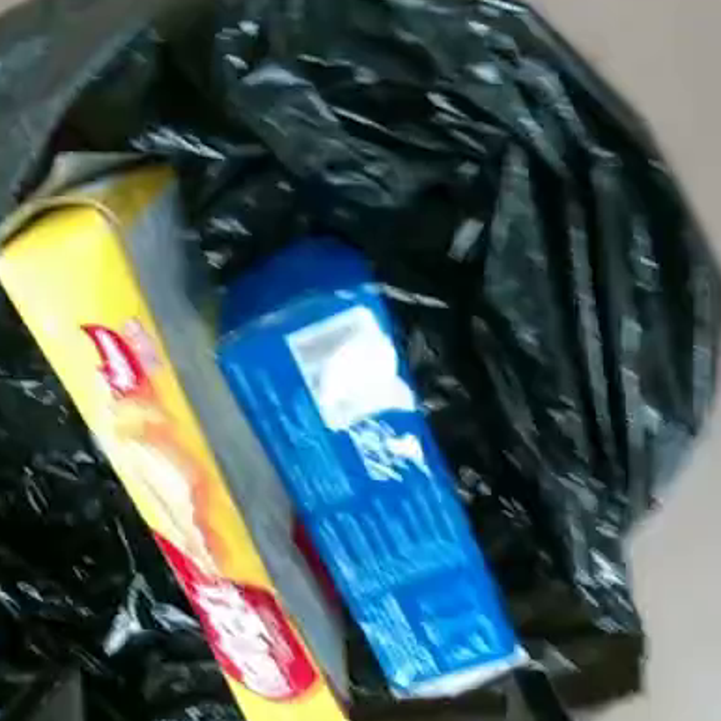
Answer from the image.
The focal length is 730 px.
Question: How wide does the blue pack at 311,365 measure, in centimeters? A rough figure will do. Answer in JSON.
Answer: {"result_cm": 5}

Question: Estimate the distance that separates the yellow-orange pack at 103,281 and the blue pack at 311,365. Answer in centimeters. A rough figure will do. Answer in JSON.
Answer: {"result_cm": 7}

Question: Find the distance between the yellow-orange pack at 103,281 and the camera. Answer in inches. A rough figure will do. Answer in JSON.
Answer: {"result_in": 7}

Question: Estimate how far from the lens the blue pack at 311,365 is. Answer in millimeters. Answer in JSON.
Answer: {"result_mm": 223}

